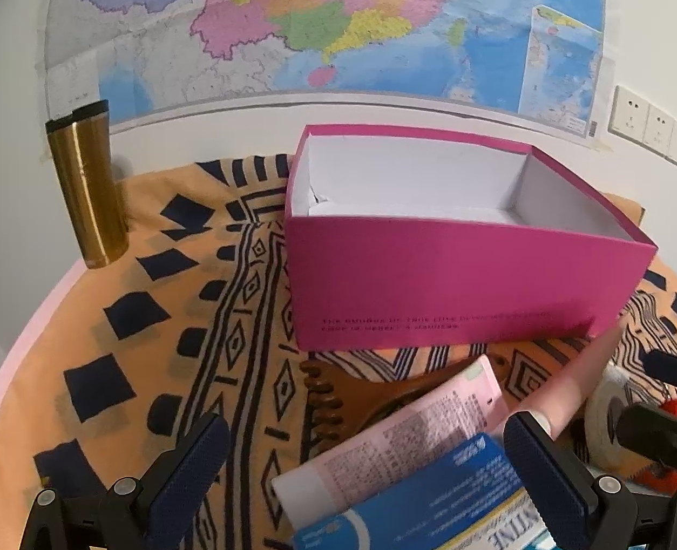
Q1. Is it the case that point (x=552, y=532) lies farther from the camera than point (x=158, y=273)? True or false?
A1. false

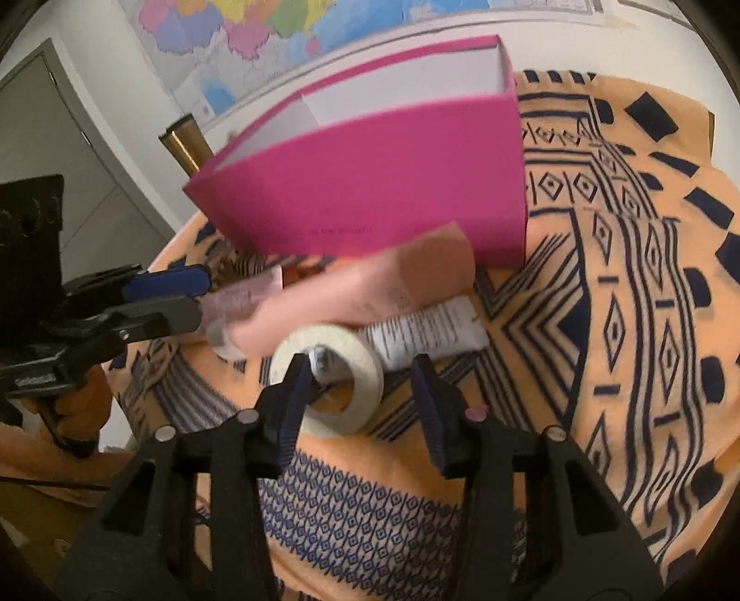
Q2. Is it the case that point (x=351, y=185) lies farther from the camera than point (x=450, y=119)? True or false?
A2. true

